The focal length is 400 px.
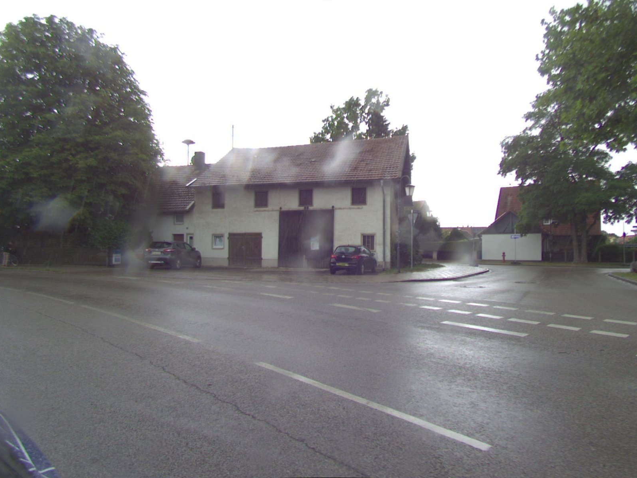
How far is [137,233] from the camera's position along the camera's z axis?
1013 inches

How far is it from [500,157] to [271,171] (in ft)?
78.6

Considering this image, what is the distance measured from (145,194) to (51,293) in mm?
14219

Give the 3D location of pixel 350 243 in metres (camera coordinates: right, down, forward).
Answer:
(1.93, 0.28, 24.03)

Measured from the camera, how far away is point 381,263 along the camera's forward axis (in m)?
23.4

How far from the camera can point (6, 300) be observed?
36.4 ft

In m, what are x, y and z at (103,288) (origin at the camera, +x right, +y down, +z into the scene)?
(-7.38, 1.66, 13.86)

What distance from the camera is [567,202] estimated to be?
101 feet

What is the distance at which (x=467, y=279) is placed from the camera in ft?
58.4

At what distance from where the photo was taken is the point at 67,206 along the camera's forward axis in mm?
21182

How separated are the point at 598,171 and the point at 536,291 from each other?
80.3ft

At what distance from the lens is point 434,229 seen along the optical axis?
50.7 metres

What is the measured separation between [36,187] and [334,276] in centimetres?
1691

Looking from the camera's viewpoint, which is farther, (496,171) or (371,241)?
(496,171)

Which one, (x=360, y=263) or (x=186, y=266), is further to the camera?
(x=186, y=266)

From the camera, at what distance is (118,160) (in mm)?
22863

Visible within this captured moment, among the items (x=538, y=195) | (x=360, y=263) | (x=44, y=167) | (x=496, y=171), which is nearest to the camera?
(x=360, y=263)

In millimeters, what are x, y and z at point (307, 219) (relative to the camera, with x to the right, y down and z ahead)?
(-692, -1187, 24860)

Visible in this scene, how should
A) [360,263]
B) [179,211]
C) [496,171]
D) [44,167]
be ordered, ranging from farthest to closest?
[496,171], [179,211], [44,167], [360,263]

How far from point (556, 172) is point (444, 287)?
22711 mm

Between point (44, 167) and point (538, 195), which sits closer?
point (44, 167)

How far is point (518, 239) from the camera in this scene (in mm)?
35183

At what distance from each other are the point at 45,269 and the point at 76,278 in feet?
22.7
